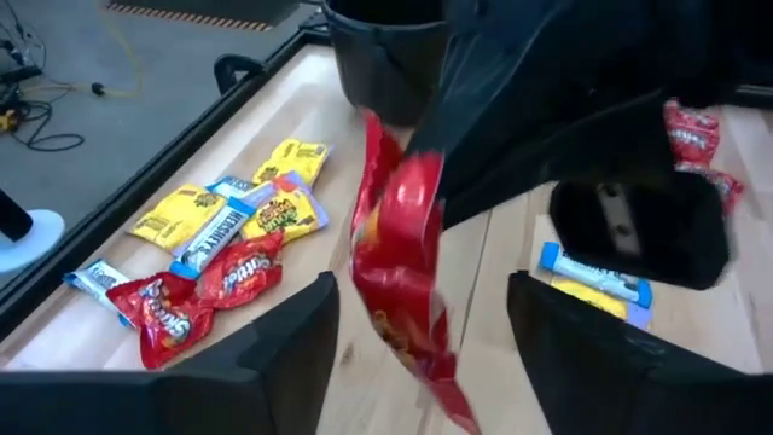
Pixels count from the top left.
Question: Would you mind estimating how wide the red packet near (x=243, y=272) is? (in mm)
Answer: Maybe 69 millimetres.

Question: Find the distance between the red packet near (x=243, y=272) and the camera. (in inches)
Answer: Looks like 13.5 inches.

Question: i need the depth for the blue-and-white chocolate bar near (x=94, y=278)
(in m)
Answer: Looks like 0.343 metres.

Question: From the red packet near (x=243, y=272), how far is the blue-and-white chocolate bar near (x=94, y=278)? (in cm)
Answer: About 13.3 centimetres.

